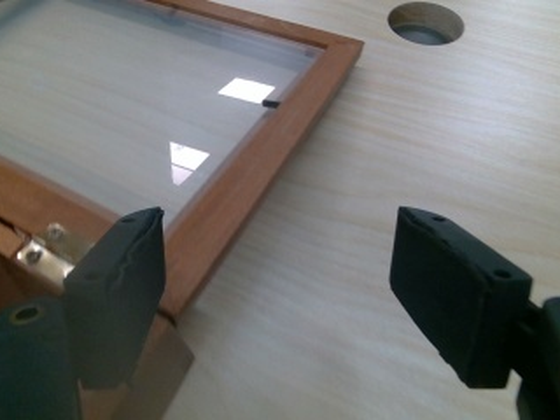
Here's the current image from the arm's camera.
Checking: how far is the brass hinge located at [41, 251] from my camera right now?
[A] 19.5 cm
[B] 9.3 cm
[B]
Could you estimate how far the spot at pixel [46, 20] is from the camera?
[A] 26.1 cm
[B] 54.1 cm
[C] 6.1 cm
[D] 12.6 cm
[A]
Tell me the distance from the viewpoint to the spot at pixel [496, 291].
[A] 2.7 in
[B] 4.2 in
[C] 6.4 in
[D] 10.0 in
[A]
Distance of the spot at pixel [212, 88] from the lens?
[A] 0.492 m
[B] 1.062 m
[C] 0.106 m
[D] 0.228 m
[D]
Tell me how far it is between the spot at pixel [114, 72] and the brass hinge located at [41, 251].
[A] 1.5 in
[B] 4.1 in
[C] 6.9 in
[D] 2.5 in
[C]
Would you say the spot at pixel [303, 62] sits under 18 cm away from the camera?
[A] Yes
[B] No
[B]
